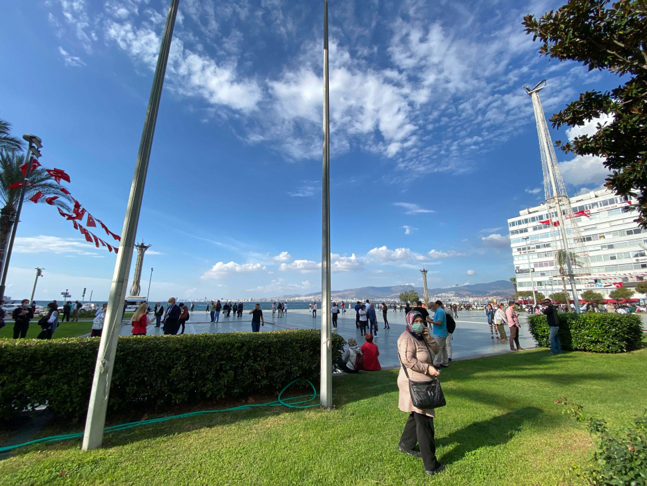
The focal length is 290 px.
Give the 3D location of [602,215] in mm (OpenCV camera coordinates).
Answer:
(64893, -6453, 66688)

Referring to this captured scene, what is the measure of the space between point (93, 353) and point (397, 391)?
522 centimetres

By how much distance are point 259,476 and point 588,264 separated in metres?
89.4

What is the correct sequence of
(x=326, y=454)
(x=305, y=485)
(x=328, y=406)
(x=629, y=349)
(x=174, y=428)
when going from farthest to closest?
(x=629, y=349), (x=328, y=406), (x=174, y=428), (x=326, y=454), (x=305, y=485)

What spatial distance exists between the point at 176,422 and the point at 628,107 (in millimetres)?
7010

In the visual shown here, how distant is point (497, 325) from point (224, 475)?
13036 millimetres

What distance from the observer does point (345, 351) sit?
7.87 m

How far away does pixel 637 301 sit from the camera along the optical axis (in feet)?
166

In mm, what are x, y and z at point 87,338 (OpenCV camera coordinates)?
(-3686, 1491, 4535)

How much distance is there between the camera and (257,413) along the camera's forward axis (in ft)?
15.1

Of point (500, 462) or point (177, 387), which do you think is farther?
point (177, 387)

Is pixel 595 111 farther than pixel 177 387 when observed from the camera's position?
No

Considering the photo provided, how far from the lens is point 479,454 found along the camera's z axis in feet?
11.0

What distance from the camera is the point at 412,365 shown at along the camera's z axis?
320 centimetres

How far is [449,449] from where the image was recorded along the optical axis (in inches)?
138

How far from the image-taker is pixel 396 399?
5.24 meters

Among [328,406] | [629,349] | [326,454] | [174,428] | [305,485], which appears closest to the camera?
[305,485]

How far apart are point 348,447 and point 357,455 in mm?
194

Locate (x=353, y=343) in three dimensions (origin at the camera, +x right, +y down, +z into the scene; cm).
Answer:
(83, 273, 781)

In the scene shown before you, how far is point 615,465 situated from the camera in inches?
81.4

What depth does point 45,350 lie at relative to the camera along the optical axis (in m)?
4.07

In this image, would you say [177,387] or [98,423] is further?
[177,387]

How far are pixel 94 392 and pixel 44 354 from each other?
119 centimetres
